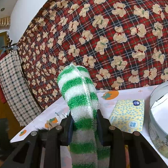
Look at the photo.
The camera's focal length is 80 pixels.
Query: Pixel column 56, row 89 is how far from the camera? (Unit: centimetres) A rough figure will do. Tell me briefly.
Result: Approximately 73 cm.
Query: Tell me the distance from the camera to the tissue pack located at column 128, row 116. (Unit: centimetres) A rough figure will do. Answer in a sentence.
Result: The depth is 17 cm.
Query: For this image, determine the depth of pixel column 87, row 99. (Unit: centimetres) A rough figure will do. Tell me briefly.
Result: Roughly 10 cm from the viewpoint.
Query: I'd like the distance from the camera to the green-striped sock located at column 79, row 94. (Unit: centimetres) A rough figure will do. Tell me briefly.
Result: Estimated at 11 cm.
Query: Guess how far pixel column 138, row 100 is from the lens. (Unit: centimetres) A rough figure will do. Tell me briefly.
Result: 21 cm, roughly.
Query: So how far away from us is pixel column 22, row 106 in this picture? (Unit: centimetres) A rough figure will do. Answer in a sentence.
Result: I'd say 81 cm.
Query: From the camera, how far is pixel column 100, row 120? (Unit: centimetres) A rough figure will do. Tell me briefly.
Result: Approximately 9 cm.
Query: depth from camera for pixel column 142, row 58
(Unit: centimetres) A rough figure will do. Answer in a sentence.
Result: That's 28 cm.
